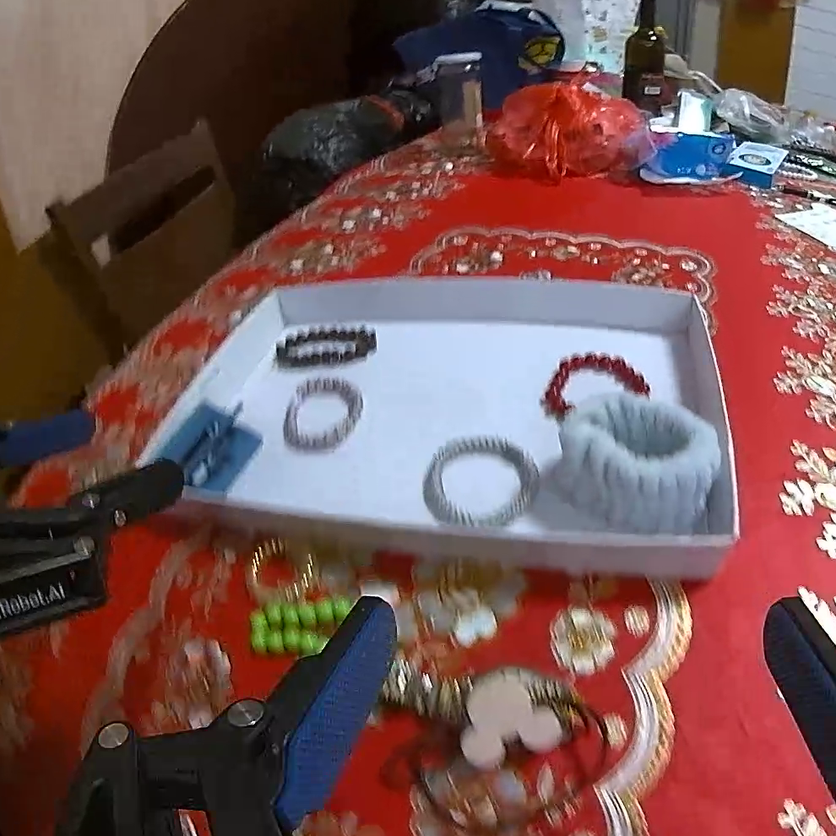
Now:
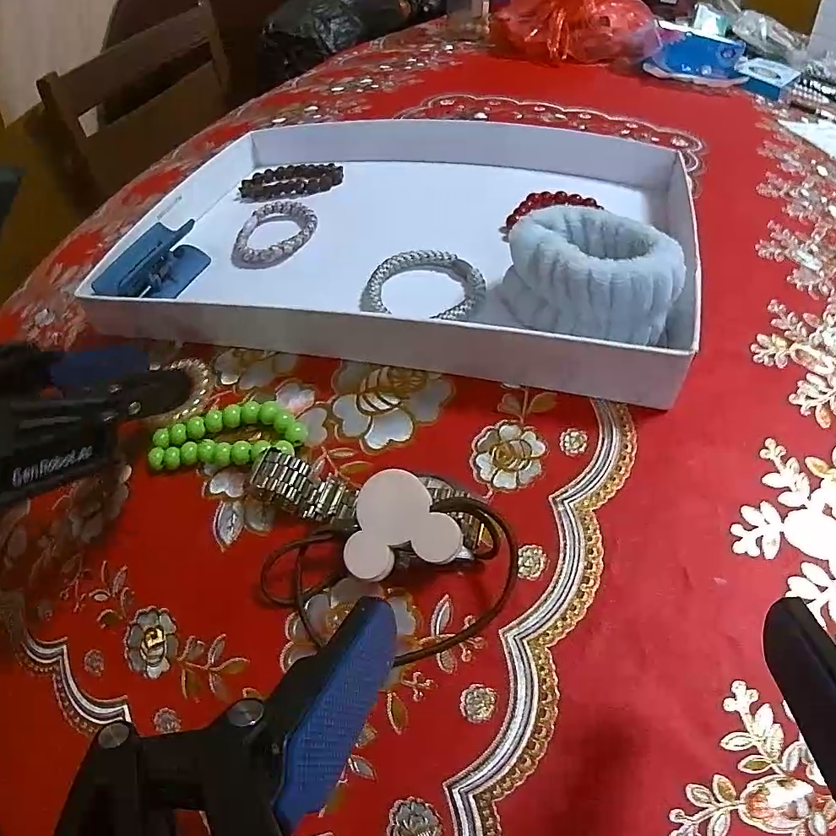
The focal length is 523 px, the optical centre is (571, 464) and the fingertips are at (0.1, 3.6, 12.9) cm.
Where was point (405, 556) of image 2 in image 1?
[516, 746]
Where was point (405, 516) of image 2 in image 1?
[512, 715]
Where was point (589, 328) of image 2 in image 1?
[642, 518]
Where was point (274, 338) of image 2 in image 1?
[351, 538]
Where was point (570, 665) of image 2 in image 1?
[654, 808]
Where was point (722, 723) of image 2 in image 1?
[778, 834]
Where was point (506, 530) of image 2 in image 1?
[594, 713]
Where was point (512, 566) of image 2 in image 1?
[602, 740]
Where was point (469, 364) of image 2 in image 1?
[538, 558]
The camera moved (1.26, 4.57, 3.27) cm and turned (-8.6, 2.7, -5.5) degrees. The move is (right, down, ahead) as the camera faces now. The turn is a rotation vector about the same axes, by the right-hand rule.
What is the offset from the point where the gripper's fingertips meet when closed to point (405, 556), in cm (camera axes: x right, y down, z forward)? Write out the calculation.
Match in image 1: (516, 746)
Lens distortion: too large to triangulate
Depth ≈ 16.3 cm
Right of the camera ≈ -5.4 cm
Down from the camera ≈ 3.0 cm
Offset = (right, down, depth) - fingertips = (-5.4, 3.0, 16.3) - (0.1, 3.6, 12.9) = (-5.5, -0.6, 3.4) cm
Between the fingers? no
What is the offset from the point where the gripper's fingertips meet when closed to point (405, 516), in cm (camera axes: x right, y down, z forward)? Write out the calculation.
Match in image 1: (512, 715)
Lens distortion: too large to triangulate
Depth ≈ 15.1 cm
Right of the camera ≈ -5.0 cm
Down from the camera ≈ 1.5 cm
Offset = (right, down, depth) - fingertips = (-5.0, 1.5, 15.1) - (0.1, 3.6, 12.9) = (-5.1, -2.1, 2.2) cm
Between the fingers? no
